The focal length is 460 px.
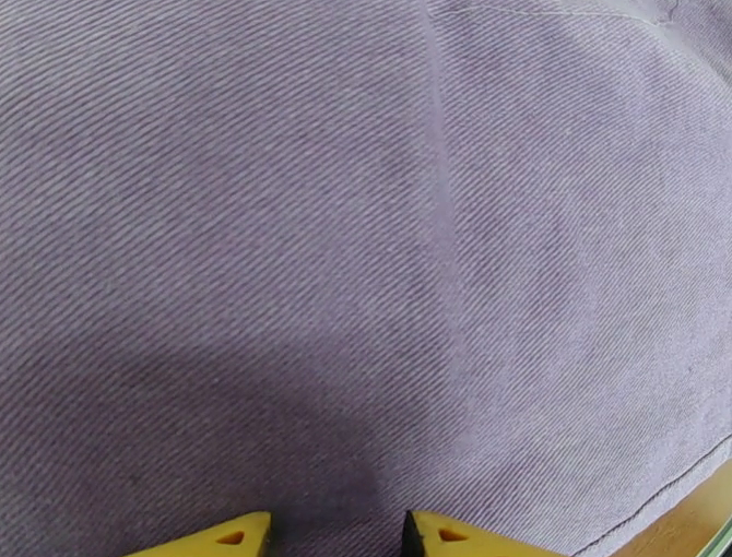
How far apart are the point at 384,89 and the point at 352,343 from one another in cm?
5.6

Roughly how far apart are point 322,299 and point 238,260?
0.061ft

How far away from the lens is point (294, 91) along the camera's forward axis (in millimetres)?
93

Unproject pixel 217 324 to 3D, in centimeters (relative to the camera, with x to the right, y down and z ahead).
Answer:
(-2.9, 0.9, 8.7)

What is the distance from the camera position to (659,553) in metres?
0.17

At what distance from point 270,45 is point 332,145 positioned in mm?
28

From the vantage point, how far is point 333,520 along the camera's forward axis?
0.09m

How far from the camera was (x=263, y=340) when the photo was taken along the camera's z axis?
9.0 cm

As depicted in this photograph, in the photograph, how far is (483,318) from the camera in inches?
4.30

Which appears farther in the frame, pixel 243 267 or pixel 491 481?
pixel 491 481

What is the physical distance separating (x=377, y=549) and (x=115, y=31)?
13.6cm

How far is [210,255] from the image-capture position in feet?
0.29

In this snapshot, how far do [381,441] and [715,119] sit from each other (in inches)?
8.02

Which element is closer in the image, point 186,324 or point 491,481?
point 186,324

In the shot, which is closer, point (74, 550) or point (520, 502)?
point (74, 550)

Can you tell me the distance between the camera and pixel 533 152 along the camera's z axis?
11.4 cm

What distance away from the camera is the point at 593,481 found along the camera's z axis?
0.404ft

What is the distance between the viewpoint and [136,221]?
82mm

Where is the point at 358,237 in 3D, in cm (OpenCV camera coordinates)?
(-0.1, -0.8, 9.6)

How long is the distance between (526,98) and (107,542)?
0.15 meters

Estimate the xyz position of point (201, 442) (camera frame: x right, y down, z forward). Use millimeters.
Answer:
(-34, 34, 87)
